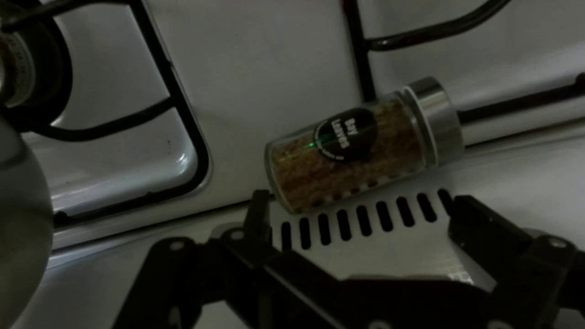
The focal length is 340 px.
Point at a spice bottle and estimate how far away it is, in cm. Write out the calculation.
Position in the image: (347, 146)
Opposite edges: (347, 110), (378, 185)
Apparent size = sqrt((378 - 347)^2 + (185 - 110)^2) = 81 px
True size ≈ 4.1 cm
Depth = focal length * true size / apparent size = 340 * 4.1 / 81 = 17.2 cm
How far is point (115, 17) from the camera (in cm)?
19.7
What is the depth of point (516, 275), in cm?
8.9
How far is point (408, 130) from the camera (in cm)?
15.6
